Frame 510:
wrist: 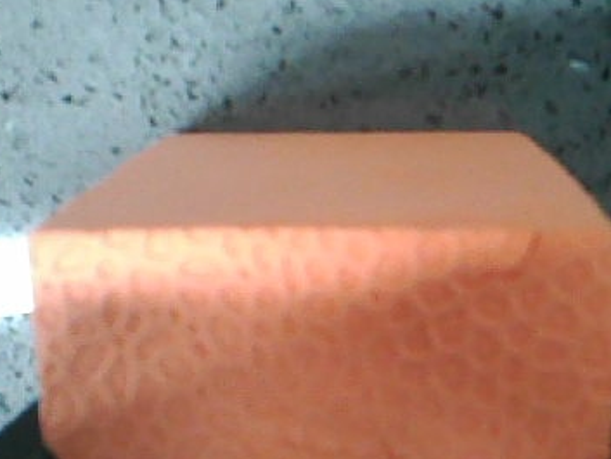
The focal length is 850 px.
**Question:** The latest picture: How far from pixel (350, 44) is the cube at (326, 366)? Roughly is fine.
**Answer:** 7 cm

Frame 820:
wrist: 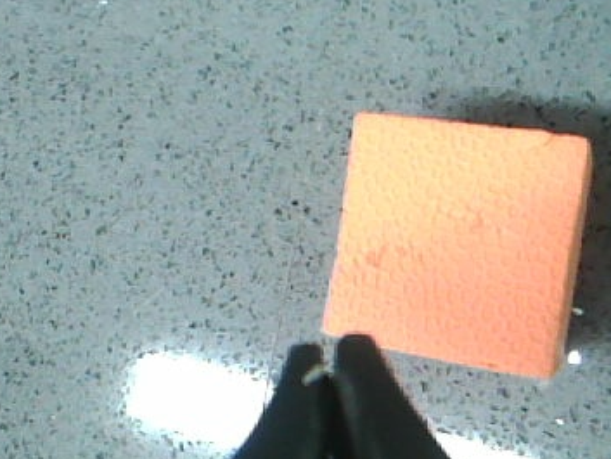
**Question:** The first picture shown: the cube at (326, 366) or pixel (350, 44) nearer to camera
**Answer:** The cube at (326, 366)

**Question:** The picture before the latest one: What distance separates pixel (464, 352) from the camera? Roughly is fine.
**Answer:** 9 cm

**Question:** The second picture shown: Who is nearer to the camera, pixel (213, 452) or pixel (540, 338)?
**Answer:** Pixel (540, 338)

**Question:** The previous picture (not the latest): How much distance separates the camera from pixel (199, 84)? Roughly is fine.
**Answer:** 15 cm

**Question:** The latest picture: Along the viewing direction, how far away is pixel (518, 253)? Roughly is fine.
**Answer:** 21 cm

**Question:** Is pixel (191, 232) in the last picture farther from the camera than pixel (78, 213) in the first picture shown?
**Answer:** Yes

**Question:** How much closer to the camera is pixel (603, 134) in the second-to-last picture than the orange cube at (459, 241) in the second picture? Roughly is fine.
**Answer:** 7 cm

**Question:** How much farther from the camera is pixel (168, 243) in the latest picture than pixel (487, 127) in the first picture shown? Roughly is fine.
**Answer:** 16 cm

